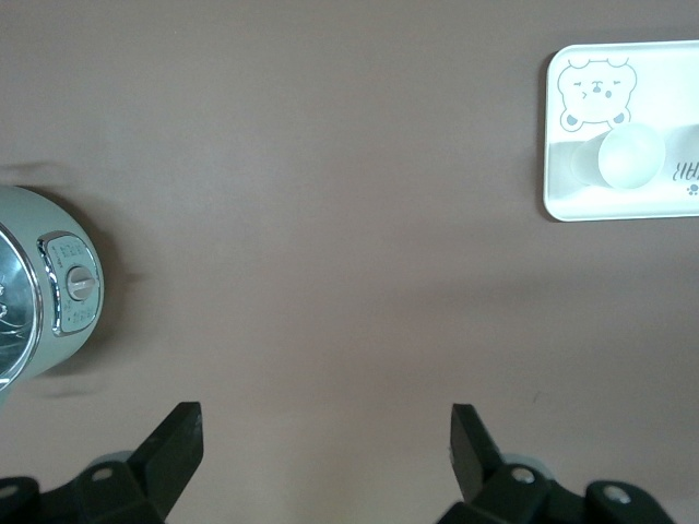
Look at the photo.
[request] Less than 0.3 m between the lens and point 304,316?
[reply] nope
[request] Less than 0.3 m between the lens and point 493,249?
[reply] nope
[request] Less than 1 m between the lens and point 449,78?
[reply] yep
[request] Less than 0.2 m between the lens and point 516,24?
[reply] nope
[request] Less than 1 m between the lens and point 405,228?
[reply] yep
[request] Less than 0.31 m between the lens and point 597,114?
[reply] nope
